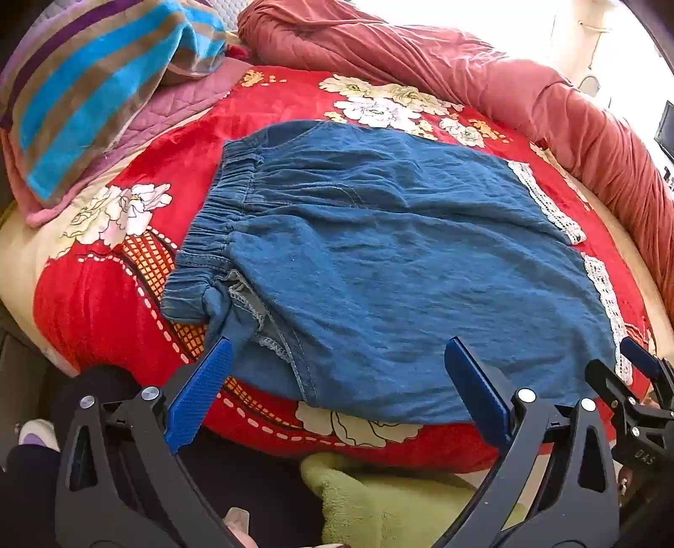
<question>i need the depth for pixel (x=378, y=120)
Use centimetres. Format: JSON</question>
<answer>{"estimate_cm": 37.2}</answer>
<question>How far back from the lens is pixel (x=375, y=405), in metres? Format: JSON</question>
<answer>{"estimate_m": 0.125}</answer>
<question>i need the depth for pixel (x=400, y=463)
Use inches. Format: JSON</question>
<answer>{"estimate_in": 5.6}</answer>
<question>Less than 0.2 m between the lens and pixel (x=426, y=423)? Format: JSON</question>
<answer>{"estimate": true}</answer>
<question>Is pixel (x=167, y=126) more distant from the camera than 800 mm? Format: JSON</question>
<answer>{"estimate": false}</answer>
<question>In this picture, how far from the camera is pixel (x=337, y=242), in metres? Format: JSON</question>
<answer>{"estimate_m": 0.189}</answer>
